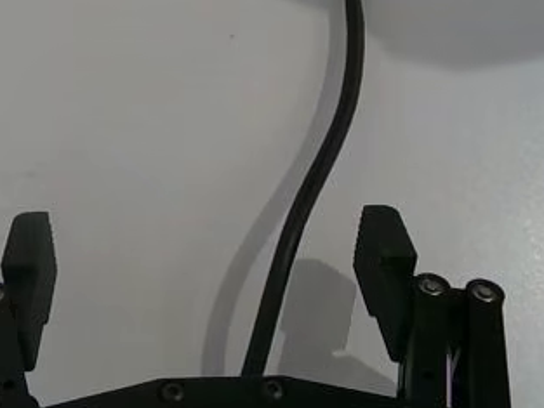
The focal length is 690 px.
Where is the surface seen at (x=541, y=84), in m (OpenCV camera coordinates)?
(0.092, -0.042, 0.248)

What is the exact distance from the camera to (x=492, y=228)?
0.231 metres

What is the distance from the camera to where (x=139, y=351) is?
212 millimetres

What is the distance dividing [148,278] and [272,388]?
0.106m

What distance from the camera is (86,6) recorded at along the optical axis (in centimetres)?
25.1

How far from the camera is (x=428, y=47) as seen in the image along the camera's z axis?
251 mm

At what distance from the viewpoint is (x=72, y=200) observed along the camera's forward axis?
22.4 centimetres

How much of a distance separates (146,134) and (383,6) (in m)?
0.099

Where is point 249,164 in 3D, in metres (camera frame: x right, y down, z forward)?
(-0.008, -0.014, 0.235)

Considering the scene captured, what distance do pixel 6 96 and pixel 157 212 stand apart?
2.75 inches

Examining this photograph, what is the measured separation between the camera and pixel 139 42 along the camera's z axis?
9.77 inches

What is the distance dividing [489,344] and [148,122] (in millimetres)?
137

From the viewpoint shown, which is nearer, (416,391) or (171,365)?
(416,391)

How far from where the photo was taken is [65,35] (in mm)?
245

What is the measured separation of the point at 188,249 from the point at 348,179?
2.29 inches

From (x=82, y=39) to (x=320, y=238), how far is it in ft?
0.372

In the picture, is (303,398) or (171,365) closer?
(303,398)

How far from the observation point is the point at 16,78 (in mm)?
236

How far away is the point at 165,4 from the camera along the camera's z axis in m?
0.255

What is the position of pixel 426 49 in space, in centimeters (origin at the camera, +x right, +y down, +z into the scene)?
(5.4, -5.5, 25.0)
